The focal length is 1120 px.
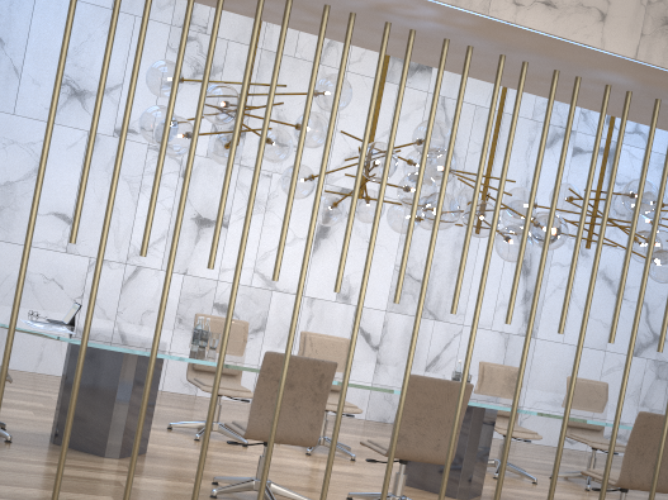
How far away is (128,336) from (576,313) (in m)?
7.16

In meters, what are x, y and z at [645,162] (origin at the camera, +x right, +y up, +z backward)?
(1.23, 0.34, -4.50)

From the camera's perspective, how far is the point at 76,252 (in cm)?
1131

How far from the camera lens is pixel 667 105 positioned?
4839 mm

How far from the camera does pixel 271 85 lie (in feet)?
12.8

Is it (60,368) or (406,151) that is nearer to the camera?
(60,368)

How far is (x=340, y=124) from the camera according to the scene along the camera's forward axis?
40.4 feet

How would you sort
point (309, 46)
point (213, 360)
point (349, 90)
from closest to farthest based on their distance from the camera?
point (213, 360), point (349, 90), point (309, 46)

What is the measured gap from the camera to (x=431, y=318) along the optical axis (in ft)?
42.2

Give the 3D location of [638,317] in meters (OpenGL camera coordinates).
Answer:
(1.21, -0.27, -4.52)

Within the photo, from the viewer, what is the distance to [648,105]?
4912 mm

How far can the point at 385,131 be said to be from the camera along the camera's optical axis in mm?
12535

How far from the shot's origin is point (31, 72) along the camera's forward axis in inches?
436

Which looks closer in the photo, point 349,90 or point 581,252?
point 349,90

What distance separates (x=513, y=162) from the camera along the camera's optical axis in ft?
43.2

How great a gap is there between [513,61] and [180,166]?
753cm

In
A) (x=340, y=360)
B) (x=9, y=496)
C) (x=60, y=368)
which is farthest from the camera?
(x=60, y=368)

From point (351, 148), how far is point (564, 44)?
831 centimetres

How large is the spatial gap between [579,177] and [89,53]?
5.93m

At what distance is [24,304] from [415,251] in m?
4.35

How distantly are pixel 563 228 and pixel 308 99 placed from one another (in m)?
5.00

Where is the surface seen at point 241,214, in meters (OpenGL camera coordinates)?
(-0.99, 0.38, -11.95)

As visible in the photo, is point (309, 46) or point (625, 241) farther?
point (625, 241)
